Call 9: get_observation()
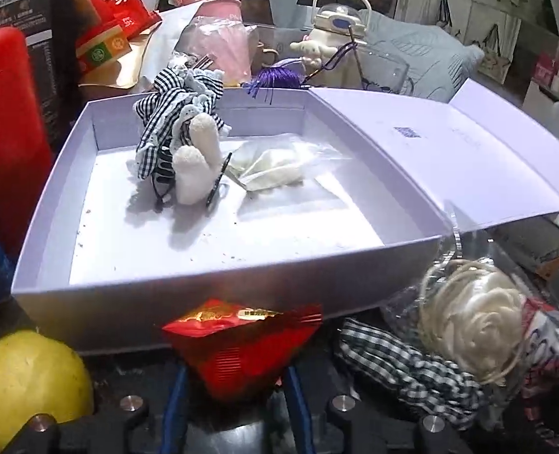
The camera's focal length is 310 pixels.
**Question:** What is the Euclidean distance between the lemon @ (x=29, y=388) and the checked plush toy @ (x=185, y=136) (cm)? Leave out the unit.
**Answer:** 16.1

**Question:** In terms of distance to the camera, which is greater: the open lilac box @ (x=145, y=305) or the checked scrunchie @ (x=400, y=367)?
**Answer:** checked scrunchie

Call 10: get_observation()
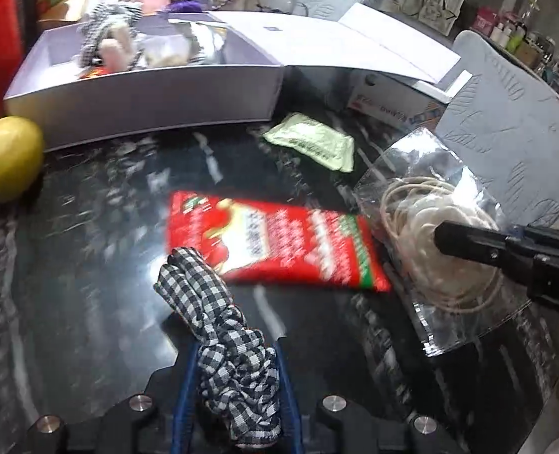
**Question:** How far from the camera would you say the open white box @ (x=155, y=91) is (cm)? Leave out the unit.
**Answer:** 20.5

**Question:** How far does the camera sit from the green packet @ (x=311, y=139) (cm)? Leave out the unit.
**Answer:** 26.3

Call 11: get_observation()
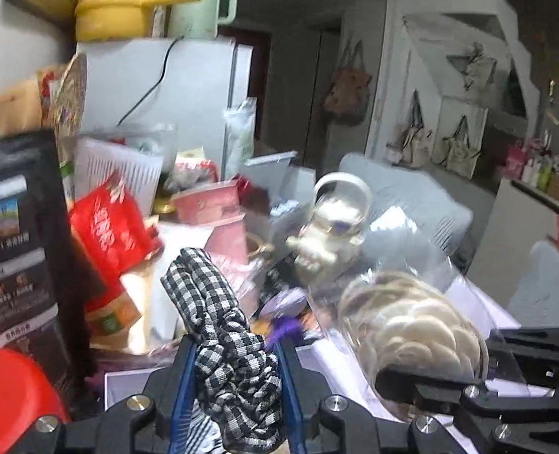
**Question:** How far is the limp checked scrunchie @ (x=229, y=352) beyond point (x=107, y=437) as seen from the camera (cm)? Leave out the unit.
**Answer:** 4.8

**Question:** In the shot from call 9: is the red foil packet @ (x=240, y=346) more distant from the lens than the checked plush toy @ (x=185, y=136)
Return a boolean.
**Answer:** False

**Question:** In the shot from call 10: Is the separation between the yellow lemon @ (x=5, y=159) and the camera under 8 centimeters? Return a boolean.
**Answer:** False

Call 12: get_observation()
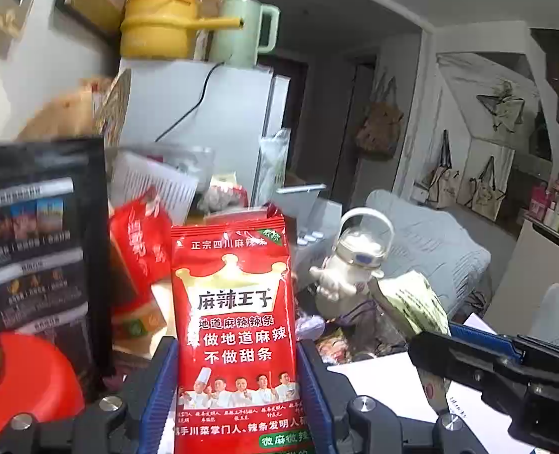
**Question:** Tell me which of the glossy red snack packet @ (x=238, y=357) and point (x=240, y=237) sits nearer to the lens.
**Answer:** glossy red snack packet @ (x=238, y=357)

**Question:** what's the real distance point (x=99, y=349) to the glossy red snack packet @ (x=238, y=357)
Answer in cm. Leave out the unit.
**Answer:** 21.5

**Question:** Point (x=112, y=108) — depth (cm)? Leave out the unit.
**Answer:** 46.1

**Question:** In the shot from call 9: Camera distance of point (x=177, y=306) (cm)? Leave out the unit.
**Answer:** 11.7

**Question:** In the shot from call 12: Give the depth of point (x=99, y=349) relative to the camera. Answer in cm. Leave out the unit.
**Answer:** 24.1

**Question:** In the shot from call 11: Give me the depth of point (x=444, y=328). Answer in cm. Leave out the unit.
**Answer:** 12.1

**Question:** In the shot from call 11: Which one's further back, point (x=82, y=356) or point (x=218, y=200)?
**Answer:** point (x=218, y=200)

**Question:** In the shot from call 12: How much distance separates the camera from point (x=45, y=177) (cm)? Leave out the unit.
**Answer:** 17.3

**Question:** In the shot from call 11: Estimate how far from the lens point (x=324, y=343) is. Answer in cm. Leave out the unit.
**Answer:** 32.4

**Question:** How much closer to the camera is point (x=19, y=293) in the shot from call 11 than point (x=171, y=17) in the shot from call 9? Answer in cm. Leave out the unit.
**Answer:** 14.0

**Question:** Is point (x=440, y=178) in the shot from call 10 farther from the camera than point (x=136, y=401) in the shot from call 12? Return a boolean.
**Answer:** True

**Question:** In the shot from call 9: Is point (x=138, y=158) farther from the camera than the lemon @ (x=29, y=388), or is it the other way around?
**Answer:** point (x=138, y=158)

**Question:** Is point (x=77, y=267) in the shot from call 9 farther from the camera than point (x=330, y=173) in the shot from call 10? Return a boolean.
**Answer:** False

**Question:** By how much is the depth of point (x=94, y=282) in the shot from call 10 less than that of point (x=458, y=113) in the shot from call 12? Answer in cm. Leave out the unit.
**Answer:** 173.4

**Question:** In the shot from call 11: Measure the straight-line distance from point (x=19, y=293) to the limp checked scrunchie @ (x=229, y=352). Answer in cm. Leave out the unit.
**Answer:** 17.8

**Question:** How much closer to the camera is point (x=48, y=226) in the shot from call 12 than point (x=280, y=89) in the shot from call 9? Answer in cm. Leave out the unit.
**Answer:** 11.3

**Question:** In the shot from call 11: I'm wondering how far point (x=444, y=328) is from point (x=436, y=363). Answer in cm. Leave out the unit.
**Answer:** 1.6

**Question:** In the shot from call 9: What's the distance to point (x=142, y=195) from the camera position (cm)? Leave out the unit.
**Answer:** 22.0

